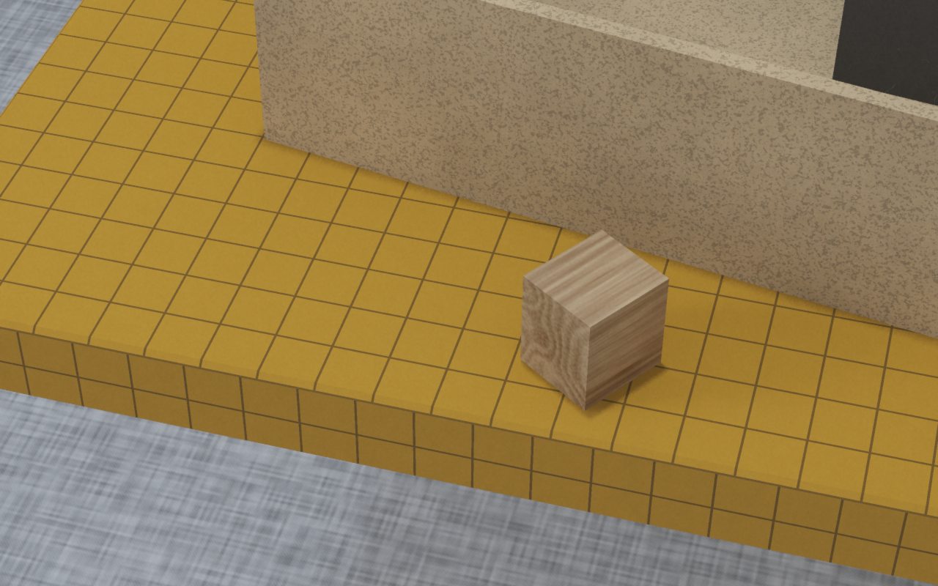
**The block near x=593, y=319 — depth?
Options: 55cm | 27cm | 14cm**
55cm

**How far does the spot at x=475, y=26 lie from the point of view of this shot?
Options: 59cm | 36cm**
59cm

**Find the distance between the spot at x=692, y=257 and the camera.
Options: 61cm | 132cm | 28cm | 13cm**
61cm

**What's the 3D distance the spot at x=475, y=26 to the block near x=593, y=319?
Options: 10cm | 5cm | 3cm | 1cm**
10cm

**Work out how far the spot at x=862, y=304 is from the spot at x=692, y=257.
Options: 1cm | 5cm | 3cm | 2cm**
5cm

